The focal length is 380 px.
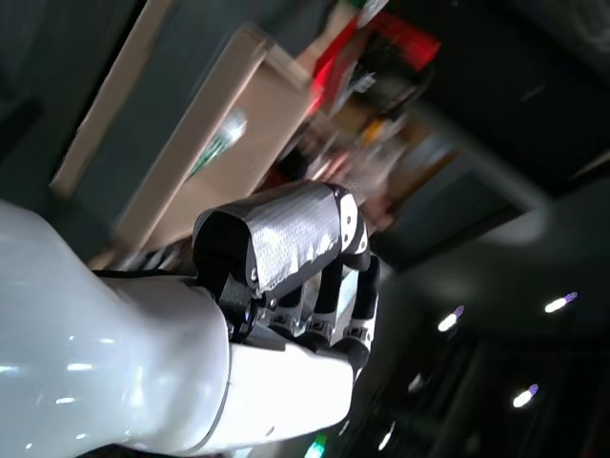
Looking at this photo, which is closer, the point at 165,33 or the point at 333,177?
the point at 165,33

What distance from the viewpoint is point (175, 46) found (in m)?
0.245

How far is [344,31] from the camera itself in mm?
1729

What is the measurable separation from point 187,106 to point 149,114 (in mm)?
32

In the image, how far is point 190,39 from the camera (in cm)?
24.1

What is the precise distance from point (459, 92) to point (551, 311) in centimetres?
252.3

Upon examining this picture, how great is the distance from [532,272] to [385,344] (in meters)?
1.940

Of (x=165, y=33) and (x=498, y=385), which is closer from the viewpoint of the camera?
(x=165, y=33)

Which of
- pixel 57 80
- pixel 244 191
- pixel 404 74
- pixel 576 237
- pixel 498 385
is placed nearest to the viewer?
pixel 57 80

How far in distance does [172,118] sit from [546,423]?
15.215 ft

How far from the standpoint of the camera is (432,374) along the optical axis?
16.469 ft

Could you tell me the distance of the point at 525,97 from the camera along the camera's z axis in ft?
9.529

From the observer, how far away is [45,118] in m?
0.233

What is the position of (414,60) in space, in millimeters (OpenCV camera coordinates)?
(459, -745, 1622)

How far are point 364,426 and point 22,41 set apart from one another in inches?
207.45

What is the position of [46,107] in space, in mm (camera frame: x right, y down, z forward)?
(-161, -76, 227)

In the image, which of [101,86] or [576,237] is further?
[576,237]

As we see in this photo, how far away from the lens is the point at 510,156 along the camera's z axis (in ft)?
10.695

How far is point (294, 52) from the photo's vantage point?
1.840 feet

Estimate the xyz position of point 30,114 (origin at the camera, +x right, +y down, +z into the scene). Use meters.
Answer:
(-0.166, -0.070, 0.221)

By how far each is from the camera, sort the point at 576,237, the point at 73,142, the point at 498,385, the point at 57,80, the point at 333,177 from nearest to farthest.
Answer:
the point at 57,80
the point at 73,142
the point at 333,177
the point at 576,237
the point at 498,385

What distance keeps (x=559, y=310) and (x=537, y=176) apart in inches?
62.22

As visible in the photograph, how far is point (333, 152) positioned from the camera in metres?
2.288
